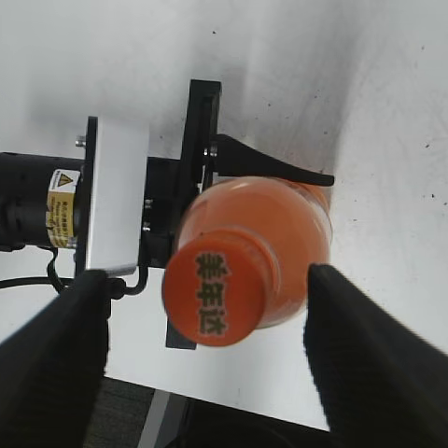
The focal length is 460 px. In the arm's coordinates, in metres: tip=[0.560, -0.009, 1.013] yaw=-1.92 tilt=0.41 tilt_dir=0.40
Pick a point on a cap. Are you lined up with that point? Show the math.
Cap: pixel (212, 288)
Where the gripper would land: (207, 303)
Error right in the picture ≈ 0.001 m
Error up in the picture ≈ 0.004 m
Picture right, in the arm's axes = (cos(yaw), sin(yaw)) = (cos(-1.92), sin(-1.92)) = (-0.342, -0.940)
Picture up, in the arm's axes = (-sin(yaw), cos(yaw)) = (0.940, -0.342)
Move = error right × picture right + error up × picture up = 0.001 × (-0.342, -0.940) + 0.004 × (0.940, -0.342) = (0.003, -0.002) m
New position = tip + move = (0.560, -0.009) + (0.003, -0.002) = (0.563, -0.011) m
Distance to move = √(0.003² + (-0.002)²) = 0.004 m
Lined up (within 0.02 m)? 0.004 < 0.02, so yes
